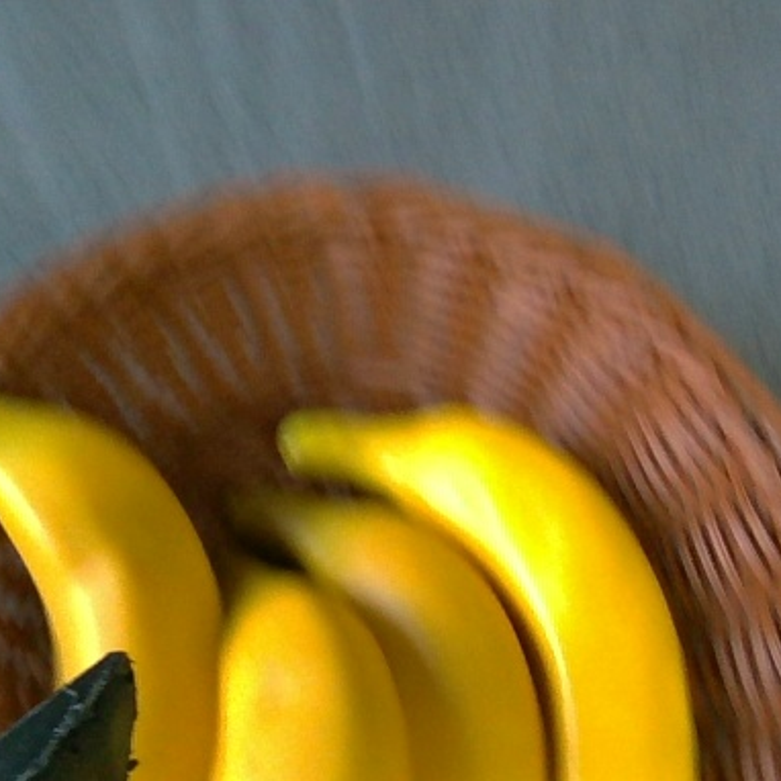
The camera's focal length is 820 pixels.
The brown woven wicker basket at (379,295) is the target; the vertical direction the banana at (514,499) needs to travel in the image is up.
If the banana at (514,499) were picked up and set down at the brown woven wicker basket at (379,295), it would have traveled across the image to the left.
